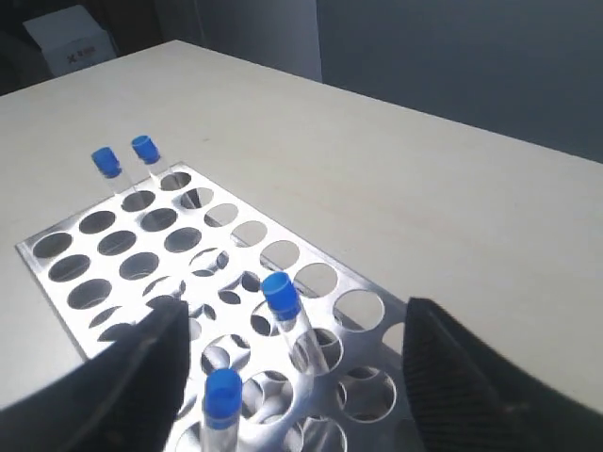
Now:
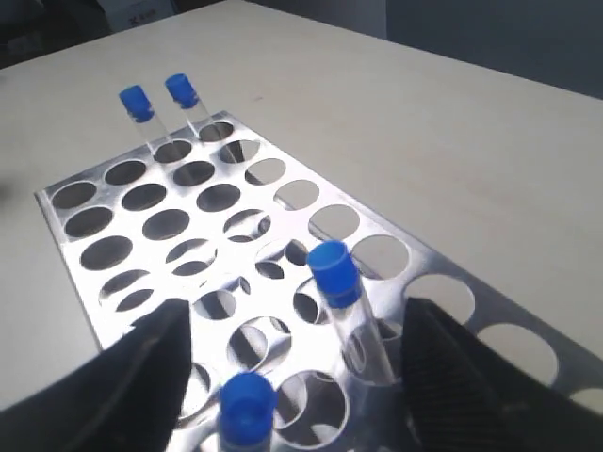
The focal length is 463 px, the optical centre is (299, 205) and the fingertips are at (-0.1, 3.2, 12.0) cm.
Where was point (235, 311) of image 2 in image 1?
[200, 334]
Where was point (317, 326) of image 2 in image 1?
[271, 337]
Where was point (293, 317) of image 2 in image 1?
[251, 332]
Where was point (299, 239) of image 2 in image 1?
[251, 270]
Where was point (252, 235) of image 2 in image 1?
[211, 269]
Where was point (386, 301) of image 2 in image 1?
[321, 314]
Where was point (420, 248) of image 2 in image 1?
[346, 271]
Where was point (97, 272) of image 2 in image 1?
[83, 310]
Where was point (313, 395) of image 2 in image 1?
[268, 394]
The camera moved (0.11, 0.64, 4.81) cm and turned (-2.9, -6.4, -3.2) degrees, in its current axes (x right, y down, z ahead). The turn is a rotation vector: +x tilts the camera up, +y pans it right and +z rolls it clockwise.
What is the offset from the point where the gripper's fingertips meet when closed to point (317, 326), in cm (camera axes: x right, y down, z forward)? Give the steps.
In image 1: (271, 337)
Lens distortion: small, but there's too little parallax to triangulate reliably
Depth ≈ 15.3 cm
Right of the camera = (x - centre x) · depth / focal length = (317 - 299) · 15.3 / 463 = 0.6 cm
Down from the camera = (y - centre y) · depth / focal length = (326 - 205) · 15.3 / 463 = 4.0 cm
Offset = (right, down, depth) - fingertips = (0.6, 4.0, 15.3) - (-0.1, 3.2, 12.0) = (0.7, 0.8, 3.3) cm
Between the fingers? no
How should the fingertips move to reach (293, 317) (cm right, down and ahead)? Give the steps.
In image 1: (251, 332)
Lens distortion: small, but there's too little parallax to triangulate reliably
Depth ≈ 15.8 cm
Right of the camera = (x - centre x) · depth / focal length = (293 - 299) · 15.8 / 463 = -0.2 cm
Down from the camera = (y - centre y) · depth / focal length = (317 - 205) · 15.8 / 463 = 3.8 cm
Offset = (right, down, depth) - fingertips = (-0.2, 3.8, 15.8) - (-0.1, 3.2, 12.0) = (-0.1, 0.6, 3.8) cm
Between the fingers? no
